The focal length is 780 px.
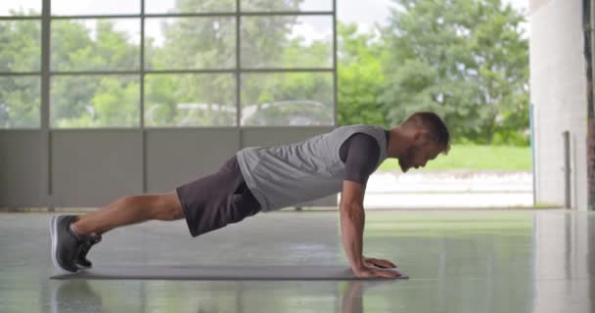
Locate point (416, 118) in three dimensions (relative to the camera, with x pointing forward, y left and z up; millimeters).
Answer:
(3252, -495, 157)

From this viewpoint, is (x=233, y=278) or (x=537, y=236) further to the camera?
(x=537, y=236)

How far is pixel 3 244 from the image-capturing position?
5.58 metres

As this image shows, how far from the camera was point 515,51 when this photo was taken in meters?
29.7

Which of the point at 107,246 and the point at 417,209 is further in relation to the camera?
the point at 417,209

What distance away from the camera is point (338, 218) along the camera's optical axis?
9.70 metres

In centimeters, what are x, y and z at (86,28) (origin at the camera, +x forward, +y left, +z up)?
(1287, 347, 210)

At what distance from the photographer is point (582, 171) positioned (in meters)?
12.3

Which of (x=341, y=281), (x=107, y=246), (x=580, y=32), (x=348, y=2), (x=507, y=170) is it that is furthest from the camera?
(x=348, y=2)

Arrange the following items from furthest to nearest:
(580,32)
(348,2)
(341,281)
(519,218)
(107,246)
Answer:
(348,2) → (580,32) → (519,218) → (107,246) → (341,281)

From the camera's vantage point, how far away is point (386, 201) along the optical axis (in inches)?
971

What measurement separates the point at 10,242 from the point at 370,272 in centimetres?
360

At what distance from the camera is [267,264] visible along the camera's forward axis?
3.92 metres

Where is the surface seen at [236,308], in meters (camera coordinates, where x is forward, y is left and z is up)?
(2.39, 0.19, -0.47)

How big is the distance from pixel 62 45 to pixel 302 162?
10.6m

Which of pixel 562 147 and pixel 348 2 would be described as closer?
pixel 562 147

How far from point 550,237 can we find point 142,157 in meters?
8.30

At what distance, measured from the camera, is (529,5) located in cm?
1530

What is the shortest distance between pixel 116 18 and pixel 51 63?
1329mm

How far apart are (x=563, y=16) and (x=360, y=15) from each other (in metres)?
23.5

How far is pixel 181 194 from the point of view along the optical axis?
322 centimetres

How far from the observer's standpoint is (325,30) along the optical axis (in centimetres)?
1258

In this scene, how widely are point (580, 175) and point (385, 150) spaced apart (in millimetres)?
10099
